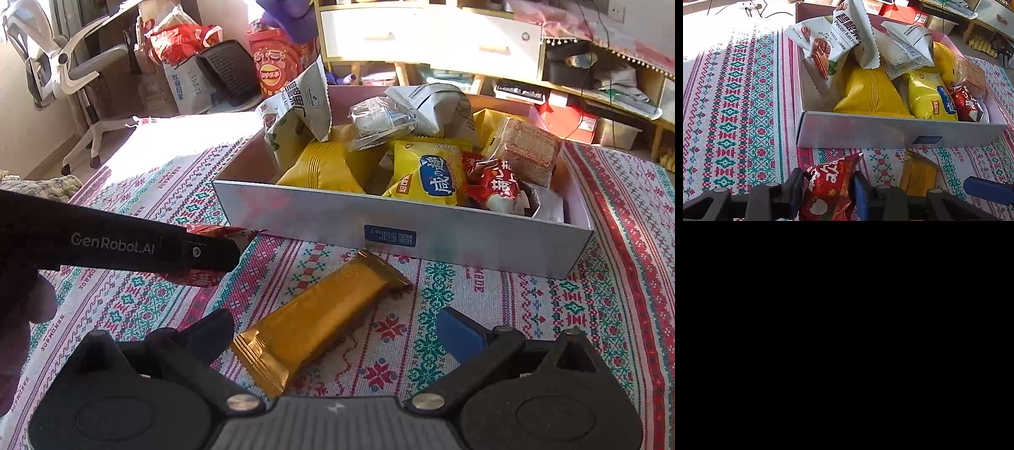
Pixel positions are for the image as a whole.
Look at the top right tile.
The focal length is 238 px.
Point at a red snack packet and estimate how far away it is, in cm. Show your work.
Position in the image: (830, 194)
Edges: (805, 187), (849, 191)
Size in pixels = sqrt((849 - 805)**2 + (191 - 187)**2) = 44 px
Physical size ~ 2.3 cm
Distance from the camera = focal length * physical size / size in pixels = 238 * 2.3 / 44 = 12.4 cm
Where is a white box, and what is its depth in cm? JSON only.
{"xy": [898, 132], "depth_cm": 19.2}
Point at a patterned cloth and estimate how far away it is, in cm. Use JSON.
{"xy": [691, 109], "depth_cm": 19.3}
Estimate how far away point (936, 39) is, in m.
0.338
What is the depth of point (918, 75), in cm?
22.5
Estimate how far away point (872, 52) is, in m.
0.203
